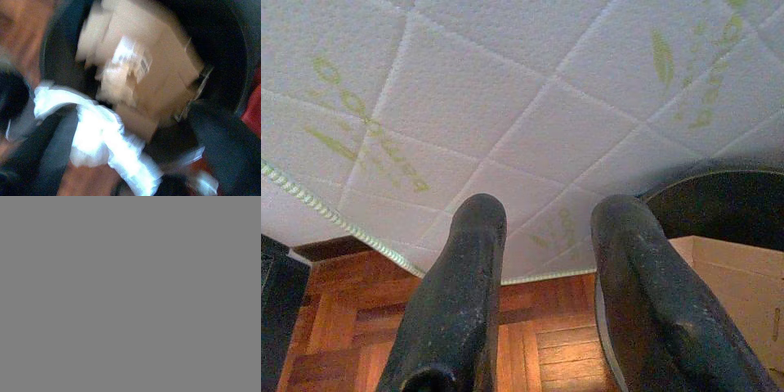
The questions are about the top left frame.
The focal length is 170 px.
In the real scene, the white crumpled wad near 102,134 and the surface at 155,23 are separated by 256 millimetres, point to point.
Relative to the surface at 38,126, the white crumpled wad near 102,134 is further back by 49 millimetres.
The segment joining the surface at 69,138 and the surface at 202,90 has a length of 281 millimetres.
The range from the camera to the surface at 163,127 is 328 millimetres.
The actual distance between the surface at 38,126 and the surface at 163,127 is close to 282 millimetres.
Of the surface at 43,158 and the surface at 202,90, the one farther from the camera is the surface at 202,90.
